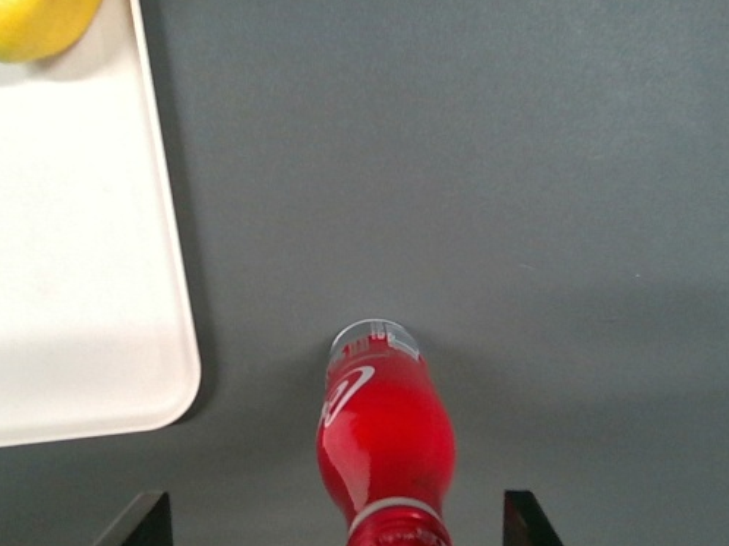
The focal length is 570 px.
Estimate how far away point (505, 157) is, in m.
0.290
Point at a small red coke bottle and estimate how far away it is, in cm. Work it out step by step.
Position in the image: (384, 428)
Endpoints: (323, 477), (451, 476)
Size in pixels = √((451 - 323)² + (477 - 476)²) = 128 px
Actual size ≈ 4.2 cm
Depth = focal length × actual size / size in pixels = 570 × 4.2 / 128 = 18.7 cm
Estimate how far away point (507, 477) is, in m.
0.321
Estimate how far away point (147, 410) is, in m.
0.303
